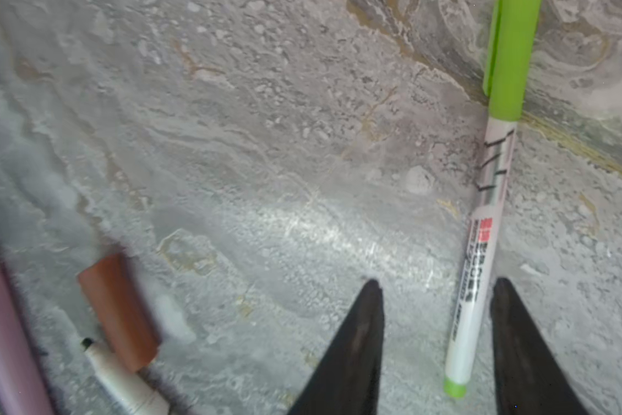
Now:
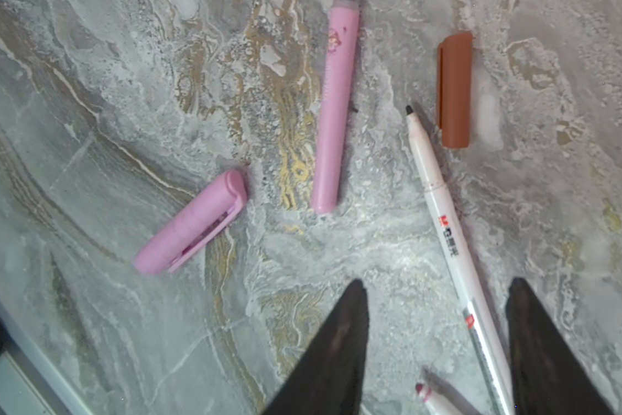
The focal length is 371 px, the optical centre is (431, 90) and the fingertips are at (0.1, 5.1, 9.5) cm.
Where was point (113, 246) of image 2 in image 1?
out of view
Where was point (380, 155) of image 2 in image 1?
[89, 385]
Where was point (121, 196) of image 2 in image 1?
out of view
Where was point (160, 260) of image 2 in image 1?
out of view
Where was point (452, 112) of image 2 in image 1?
[119, 334]
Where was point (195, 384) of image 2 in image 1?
out of view
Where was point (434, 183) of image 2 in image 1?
[135, 404]
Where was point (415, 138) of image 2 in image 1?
[100, 370]
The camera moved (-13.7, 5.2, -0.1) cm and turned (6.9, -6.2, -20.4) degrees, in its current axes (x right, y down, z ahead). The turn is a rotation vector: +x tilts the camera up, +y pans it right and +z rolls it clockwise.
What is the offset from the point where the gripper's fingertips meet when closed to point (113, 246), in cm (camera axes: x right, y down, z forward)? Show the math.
In image 1: out of view, so can't triangulate
Estimated depth ≈ 18.1 cm
Right of the camera ≈ -15.6 cm
Down from the camera ≈ 7.1 cm
From the fingertips = (right, down, depth) − fingertips = (-15.6, 7.1, 18.1) − (0.1, 5.1, 9.5) = (-15.7, 2.0, 8.6) cm
Would the fingertips close on that exact spot? no
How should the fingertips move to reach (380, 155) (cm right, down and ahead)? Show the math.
In image 1: (89, 385)
Lens distortion: small
With the camera's turn undone = (89, 385) rotated by (-6.9, 6.2, 20.4) degrees = (49, 293)
Parallax in x = 49 − 380 = -331 px
Pixels from centre = 49 − 431 = -382 px
Depth = (focal length × move right − pixels from centre × move ahead) ÷ parallax = (371 × (-13.7) − (-382) × (-0.1)) ÷ (-331) = (-5082.7 − 38.2) ÷ (-331) = -5120.9 ÷ (-331) = 15.5 cm
Right of the camera ≈ -2.1 cm
Down from the camera ≈ 2.5 cm
From the fingertips = (right, down, depth) − fingertips = (-2.1, 2.5, 15.5) − (0.1, 5.1, 9.5) = (-2.2, -2.6, 6.0) cm
Would the fingertips close on that exact spot? no
